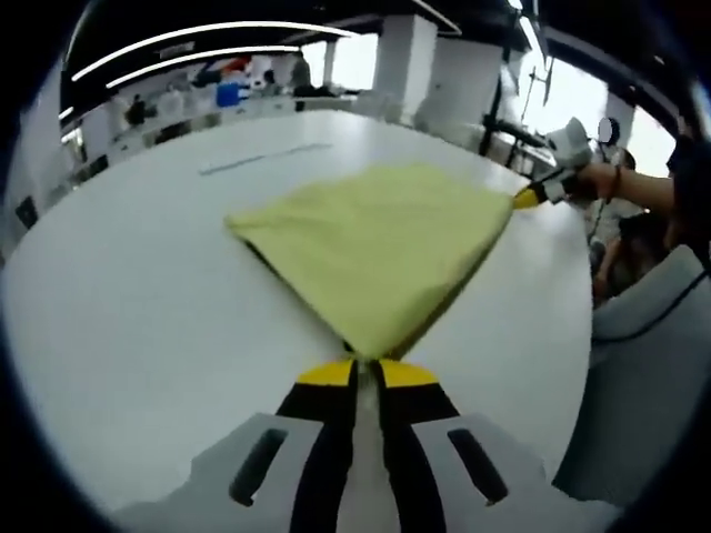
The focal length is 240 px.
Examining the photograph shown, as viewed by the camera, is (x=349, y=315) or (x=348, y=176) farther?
(x=348, y=176)

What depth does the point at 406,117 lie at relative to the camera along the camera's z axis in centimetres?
367.4

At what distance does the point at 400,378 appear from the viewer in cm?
9.1

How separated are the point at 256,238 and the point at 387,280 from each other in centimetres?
12.2

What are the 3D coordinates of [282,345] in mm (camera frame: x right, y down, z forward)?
(-50, 53, 133)

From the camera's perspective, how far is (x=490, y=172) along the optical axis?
507 millimetres

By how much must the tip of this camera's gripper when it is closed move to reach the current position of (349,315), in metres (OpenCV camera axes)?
(-0.007, -0.016, 0.018)

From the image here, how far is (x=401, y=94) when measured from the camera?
350.6 cm

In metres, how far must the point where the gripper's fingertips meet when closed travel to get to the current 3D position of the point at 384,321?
0.026

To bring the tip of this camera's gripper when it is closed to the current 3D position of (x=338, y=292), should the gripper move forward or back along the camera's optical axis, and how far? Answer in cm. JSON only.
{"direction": "forward", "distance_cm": 3.2}

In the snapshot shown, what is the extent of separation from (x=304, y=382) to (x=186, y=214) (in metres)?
0.261

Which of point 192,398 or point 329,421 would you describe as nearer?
point 329,421

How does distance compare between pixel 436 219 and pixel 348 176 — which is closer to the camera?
pixel 436 219

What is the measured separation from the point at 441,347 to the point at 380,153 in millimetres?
424

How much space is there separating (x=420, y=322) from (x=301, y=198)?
0.623ft

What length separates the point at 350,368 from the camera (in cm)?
10.0

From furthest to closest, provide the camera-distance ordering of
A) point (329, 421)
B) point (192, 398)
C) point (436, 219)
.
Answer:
point (436, 219), point (192, 398), point (329, 421)

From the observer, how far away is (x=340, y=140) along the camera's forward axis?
20.35 inches

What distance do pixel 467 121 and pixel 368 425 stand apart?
514.9cm

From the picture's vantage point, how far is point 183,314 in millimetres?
132

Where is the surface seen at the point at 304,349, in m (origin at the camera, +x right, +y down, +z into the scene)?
(-0.036, 0.054, 0.134)

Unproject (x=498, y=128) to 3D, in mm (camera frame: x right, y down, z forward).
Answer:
(511, -505, 687)

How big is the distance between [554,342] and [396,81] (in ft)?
15.606

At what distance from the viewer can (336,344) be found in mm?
139

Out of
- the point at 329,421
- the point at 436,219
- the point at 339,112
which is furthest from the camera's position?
the point at 339,112

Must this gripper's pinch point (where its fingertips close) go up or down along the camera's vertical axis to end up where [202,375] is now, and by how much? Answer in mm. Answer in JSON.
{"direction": "down", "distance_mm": 19}

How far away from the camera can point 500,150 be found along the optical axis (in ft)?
5.372
